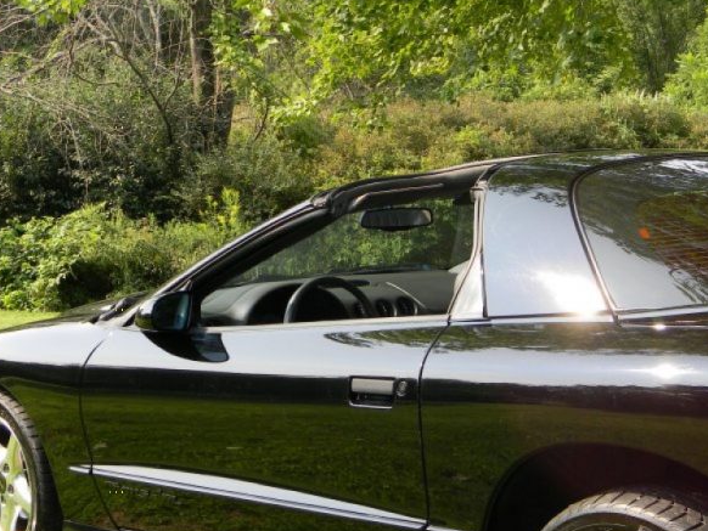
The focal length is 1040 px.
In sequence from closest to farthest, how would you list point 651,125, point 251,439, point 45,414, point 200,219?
point 251,439, point 45,414, point 200,219, point 651,125

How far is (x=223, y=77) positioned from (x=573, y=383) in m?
15.6

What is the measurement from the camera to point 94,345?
12.2 feet

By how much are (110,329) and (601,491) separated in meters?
1.97

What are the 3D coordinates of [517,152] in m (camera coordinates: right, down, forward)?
(3.07, -2.12, 19.41)

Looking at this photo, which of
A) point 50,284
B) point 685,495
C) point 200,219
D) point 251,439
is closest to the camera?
point 685,495

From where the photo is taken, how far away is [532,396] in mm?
2434

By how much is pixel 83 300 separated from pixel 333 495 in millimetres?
12686

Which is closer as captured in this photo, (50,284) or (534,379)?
(534,379)

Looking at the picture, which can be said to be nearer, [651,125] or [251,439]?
[251,439]

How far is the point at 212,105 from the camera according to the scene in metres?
17.8

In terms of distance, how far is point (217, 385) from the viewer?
10.5 ft

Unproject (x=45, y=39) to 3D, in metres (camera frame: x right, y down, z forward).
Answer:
(-5.32, -3.91, 17.82)

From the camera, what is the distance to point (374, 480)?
2770 millimetres

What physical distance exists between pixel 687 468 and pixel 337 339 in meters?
1.09

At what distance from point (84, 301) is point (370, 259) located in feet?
37.0

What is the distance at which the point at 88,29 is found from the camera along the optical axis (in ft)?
56.1

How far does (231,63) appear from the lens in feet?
52.4

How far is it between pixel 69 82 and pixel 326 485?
49.4 feet

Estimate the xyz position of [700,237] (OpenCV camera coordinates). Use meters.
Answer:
(0.87, -0.07, 2.60)

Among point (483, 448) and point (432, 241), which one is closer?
point (483, 448)

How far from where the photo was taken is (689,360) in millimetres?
2214

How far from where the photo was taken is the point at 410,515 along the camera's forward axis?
8.88ft
